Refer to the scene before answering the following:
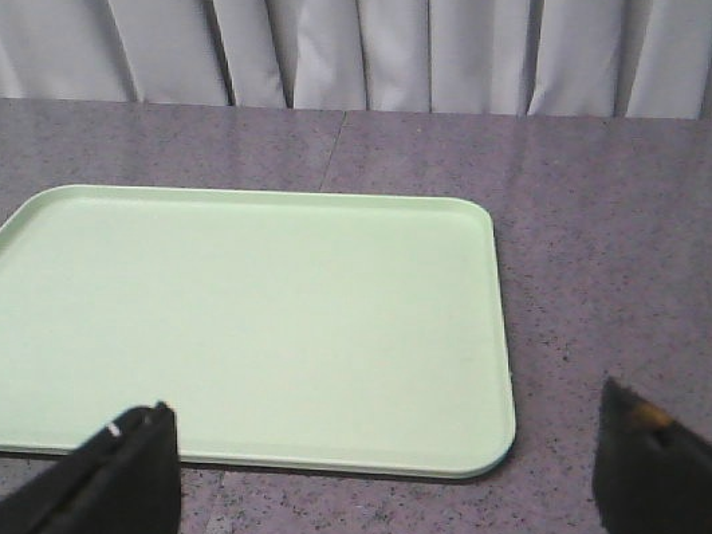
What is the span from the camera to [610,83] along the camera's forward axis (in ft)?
2.191

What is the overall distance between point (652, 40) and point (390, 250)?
0.360m

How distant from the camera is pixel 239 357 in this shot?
1.338 ft

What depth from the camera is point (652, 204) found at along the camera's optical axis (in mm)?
546

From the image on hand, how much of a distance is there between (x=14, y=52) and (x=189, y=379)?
52.3 centimetres

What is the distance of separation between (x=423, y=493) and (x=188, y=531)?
4.53 inches

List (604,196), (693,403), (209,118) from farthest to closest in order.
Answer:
(209,118)
(604,196)
(693,403)

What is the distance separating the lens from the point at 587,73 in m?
0.662

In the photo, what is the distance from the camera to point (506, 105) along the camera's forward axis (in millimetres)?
694

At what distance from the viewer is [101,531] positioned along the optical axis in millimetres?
89

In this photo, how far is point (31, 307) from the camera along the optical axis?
44.9cm

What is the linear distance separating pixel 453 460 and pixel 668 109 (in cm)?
50.3

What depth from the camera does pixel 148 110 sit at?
0.722m

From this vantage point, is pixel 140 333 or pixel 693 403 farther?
pixel 140 333

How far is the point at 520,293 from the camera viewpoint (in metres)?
0.458

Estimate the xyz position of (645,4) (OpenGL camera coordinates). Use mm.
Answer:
(273, 247, -623)

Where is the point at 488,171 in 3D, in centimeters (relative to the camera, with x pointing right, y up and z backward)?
(12.1, 8.7, -59.9)

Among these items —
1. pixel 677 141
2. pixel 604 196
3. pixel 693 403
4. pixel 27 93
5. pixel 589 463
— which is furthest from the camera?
pixel 27 93

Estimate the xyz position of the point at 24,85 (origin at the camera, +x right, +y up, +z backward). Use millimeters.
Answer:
(-369, 203, -751)

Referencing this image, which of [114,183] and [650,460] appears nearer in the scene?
[650,460]

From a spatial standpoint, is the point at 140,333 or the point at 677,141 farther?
the point at 677,141

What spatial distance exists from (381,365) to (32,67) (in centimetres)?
57.1

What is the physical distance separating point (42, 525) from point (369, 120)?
64.7 cm
